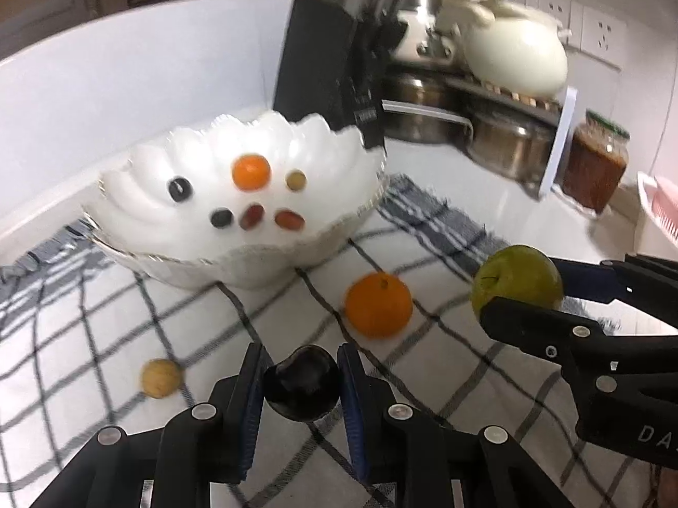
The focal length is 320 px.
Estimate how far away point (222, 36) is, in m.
0.355
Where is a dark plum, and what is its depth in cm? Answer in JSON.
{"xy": [303, 391], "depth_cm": 10.5}
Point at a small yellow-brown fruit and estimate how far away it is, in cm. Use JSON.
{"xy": [161, 378], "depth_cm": 18.0}
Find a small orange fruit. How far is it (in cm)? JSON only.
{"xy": [252, 171], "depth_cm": 33.5}
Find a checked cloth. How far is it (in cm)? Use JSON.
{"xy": [45, 360], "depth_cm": 20.3}
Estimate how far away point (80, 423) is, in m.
0.167
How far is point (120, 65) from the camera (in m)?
0.291
